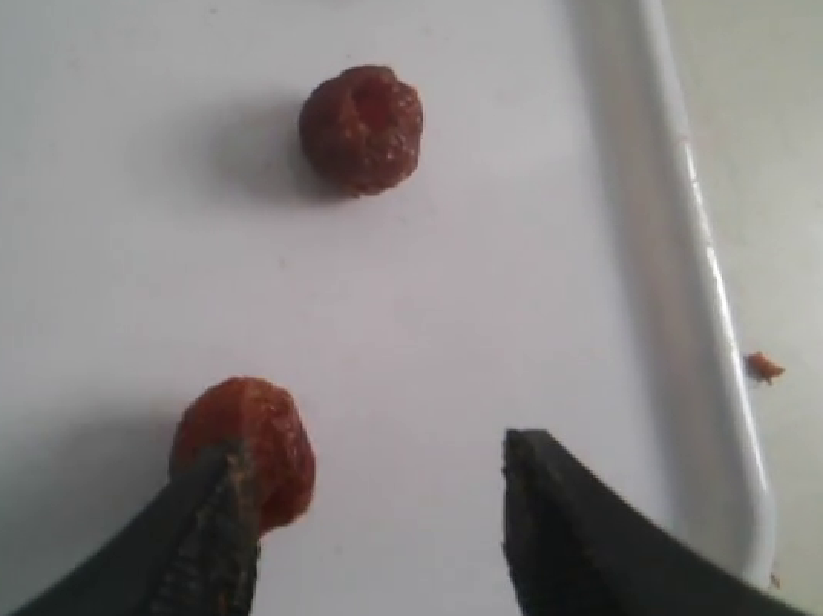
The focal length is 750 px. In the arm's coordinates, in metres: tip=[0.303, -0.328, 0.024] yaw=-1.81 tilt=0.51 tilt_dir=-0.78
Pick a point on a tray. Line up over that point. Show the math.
Tray: at (676, 232)
Where the gripper would land: (320, 452)
Offset right in the image ≈ 0.087 m
Offset up in the image ≈ 0.050 m
Image right, in the arm's axes = (cos(yaw), sin(yaw)) = (cos(-1.81), sin(-1.81)) = (-0.237, -0.972)
Image up, in the arm's axes = (-sin(yaw), cos(yaw)) = (0.972, -0.237)
Move = offset right × image right + offset up × image up = 0.087 × (-0.237, -0.972) + 0.050 × (0.972, -0.237) = (0.028, -0.096) m
Goal = tip + move = (0.303, -0.328) + (0.028, -0.096) = (0.331, -0.424) m
Length of the move = √(0.028² + (-0.096)²) = 0.100 m
Lined up before the move (within 0.02 m)? 0.100 ≥ 0.02, so no
